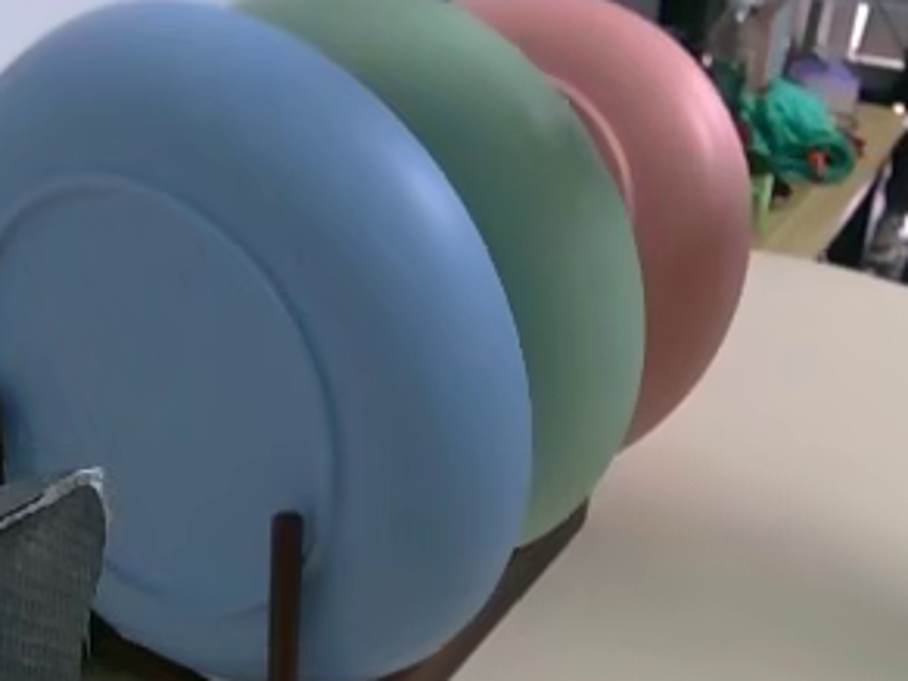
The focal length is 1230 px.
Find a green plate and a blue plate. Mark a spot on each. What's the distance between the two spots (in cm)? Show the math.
Green plate: pixel (514, 147), depth: about 28.4 cm
Blue plate: pixel (222, 287), depth: about 25.8 cm
Offset in the image plane: about 7.2 cm
Depth offset = 28.4 - 25.8 = 2.6 cm
Total distance = sqrt(offset in the image plane^2 + depth offset^2) = sqrt(7.2^2 + 2.6^2) = 7.7 cm
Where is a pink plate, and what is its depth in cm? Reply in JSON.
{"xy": [601, 38], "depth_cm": 34.9}
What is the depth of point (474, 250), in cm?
25.9
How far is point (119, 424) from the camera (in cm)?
28.9
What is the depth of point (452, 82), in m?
0.285
